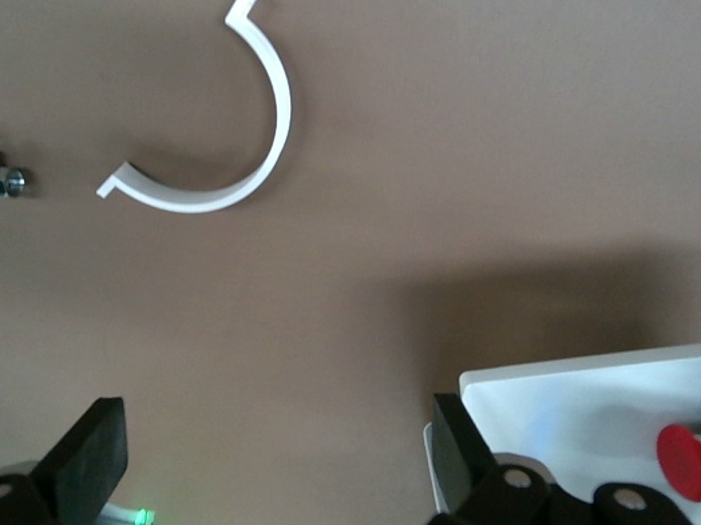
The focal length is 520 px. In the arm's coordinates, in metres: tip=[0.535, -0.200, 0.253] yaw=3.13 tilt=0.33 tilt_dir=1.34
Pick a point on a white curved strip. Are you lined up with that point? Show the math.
White curved strip: pixel (282, 112)
Spot straight below the gripper: (324, 157)
Offset right in the picture ≈ -0.029 m
Offset up in the picture ≈ 0.039 m
Picture right, in the arm's axes = (cos(yaw), sin(yaw)) = (cos(3.13), sin(3.13)) = (-1.000, 0.012)
Picture up, in the arm's axes = (-sin(yaw), cos(yaw)) = (-0.012, -1.000)
Move = offset right × picture right + offset up × picture up = -0.029 × (-1.000, 0.012) + 0.039 × (-0.012, -1.000) = (0.029, -0.039) m
Target = tip + move = (0.535, -0.200) + (0.029, -0.039) = (0.564, -0.239) m
Distance to move = √(0.029² + (-0.039)²) = 0.049 m
Lined up (within 0.02 m)? 0.049 ≥ 0.02, so no
